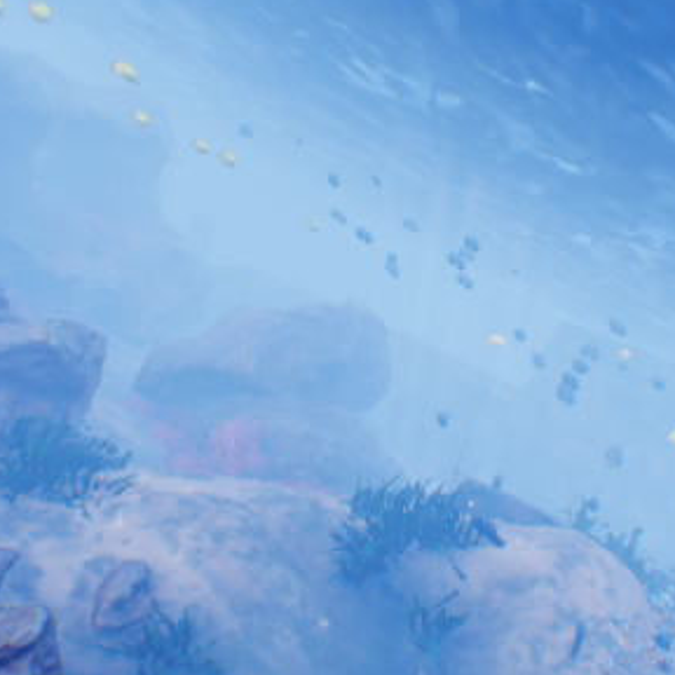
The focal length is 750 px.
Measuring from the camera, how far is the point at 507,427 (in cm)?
3851

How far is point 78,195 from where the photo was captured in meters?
37.2

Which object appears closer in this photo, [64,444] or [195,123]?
[64,444]

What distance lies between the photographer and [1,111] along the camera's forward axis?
27.2 meters

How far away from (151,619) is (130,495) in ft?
8.46

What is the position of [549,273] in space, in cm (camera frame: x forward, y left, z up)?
(4173, -1223, 382)

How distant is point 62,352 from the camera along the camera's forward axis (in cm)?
1537

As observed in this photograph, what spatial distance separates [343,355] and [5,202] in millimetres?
13877

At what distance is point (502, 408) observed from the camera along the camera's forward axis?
3984 centimetres

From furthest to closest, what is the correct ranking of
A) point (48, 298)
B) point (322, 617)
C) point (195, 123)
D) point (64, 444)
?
point (195, 123) > point (48, 298) > point (64, 444) > point (322, 617)

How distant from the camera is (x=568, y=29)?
14365 millimetres

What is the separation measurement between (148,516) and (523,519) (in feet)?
29.6

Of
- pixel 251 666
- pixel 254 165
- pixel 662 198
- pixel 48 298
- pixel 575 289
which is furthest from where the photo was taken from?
pixel 254 165

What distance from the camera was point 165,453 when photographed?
20.7m

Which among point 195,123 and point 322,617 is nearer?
point 322,617

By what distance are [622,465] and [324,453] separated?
869 inches

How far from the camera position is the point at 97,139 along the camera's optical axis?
112 feet

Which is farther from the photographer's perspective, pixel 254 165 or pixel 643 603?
pixel 254 165

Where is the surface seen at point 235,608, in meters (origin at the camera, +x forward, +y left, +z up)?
(11.71, 1.44, -3.93)

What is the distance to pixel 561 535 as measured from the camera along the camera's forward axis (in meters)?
14.5

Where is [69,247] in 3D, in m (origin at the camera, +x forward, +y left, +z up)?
(31.13, 10.67, 3.81)

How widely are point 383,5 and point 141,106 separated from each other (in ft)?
67.0

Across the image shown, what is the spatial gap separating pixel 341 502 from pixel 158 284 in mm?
21140
